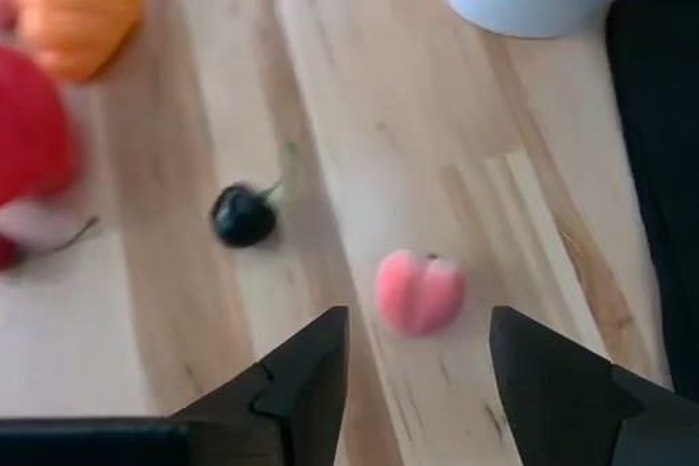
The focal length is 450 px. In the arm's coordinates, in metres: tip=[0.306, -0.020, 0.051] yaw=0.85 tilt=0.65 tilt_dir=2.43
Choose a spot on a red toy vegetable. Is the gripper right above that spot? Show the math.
Red toy vegetable: at (0, 123)
Spot straight below the gripper: (416, 351)
Error right in the picture ≈ -0.145 m
Error up in the picture ≈ 0.075 m
Picture right, in the arm's axes = (cos(yaw), sin(yaw)) = (cos(0.85), sin(0.85)) = (0.660, 0.751)
Picture up, in the arm's axes = (-sin(yaw), cos(yaw)) = (-0.751, 0.660)
Move = error right · picture right + error up · picture up = -0.145 · (0.660, 0.751) + 0.075 · (-0.751, 0.660) = (-0.152, -0.059) m
Goal = tip + move = (0.306, -0.020) + (-0.152, -0.059) = (0.154, -0.079) m
Length of the move = √((-0.152)² + (-0.059)²) = 0.163 m
Lined up (within 0.02 m)? 0.163 ≥ 0.02, so no
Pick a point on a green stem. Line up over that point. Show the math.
Green stem: at (273, 188)
Spot straight below the gripper: (416, 351)
Error right in the picture ≈ -0.059 m
Error up in the picture ≈ 0.067 m
Picture right, in the arm's axes = (cos(yaw), sin(yaw)) = (cos(0.85), sin(0.85)) = (0.660, 0.751)
Picture up, in the arm's axes = (-sin(yaw), cos(yaw)) = (-0.751, 0.660)
Move = error right · picture right + error up · picture up = -0.059 · (0.660, 0.751) + 0.067 · (-0.751, 0.660) = (-0.089, 0.000) m
Goal = tip + move = (0.306, -0.020) + (-0.089, 0.000) = (0.217, -0.020) m
Length of the move = √((-0.089)² + 0.000²) = 0.089 m
Lined up already (within 0.02 m)? 0.089 ≥ 0.02, so no
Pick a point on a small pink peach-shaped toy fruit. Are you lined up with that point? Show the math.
Small pink peach-shaped toy fruit: at (421, 291)
Spot straight below the gripper: (416, 351)
Error right in the picture ≈ 0.001 m
Error up in the picture ≈ 0.018 m
Picture right, in the arm's axes = (cos(yaw), sin(yaw)) = (cos(0.85), sin(0.85)) = (0.660, 0.751)
Picture up, in the arm's axes = (-sin(yaw), cos(yaw)) = (-0.751, 0.660)
Move = error right · picture right + error up · picture up = 0.001 · (0.660, 0.751) + 0.018 · (-0.751, 0.660) = (-0.013, 0.013) m
Goal = tip + move = (0.306, -0.020) + (-0.013, 0.013) = (0.293, -0.007) m
Length of the move = √((-0.013)² + 0.013²) = 0.018 m
Lined up (within 0.02 m)? 0.018 < 0.02, so yes
